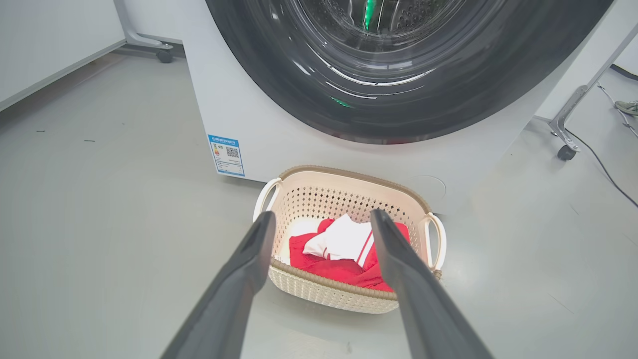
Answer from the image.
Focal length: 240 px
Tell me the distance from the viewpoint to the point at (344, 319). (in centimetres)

Roughly 42.6 centimetres from the viewpoint.

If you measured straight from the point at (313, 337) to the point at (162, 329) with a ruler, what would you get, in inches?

Approximately 9.0 inches.

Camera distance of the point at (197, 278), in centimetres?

Somewhere near 40.7 centimetres.

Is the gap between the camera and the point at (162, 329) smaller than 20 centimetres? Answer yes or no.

No

